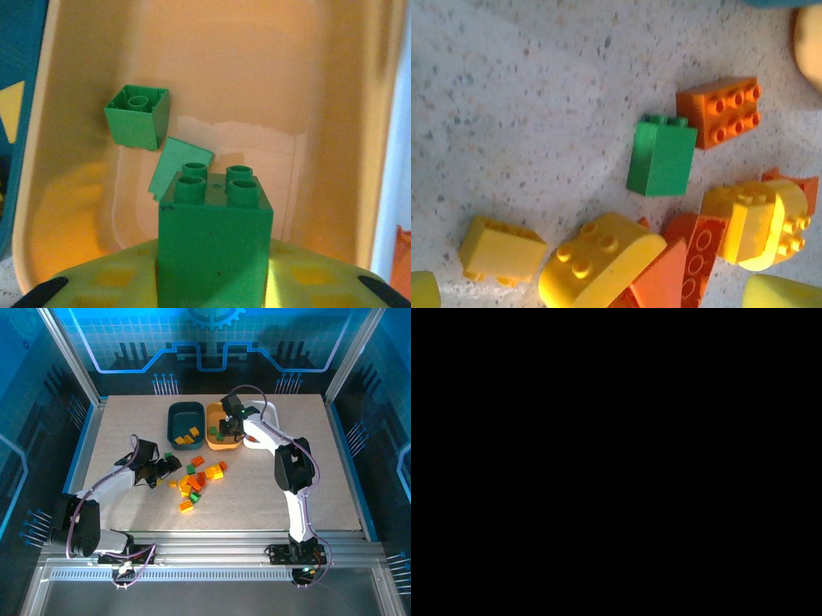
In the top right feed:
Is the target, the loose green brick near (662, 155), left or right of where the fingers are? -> right
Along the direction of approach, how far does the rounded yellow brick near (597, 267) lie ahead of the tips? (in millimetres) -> 43
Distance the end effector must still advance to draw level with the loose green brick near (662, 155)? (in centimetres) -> 8.7
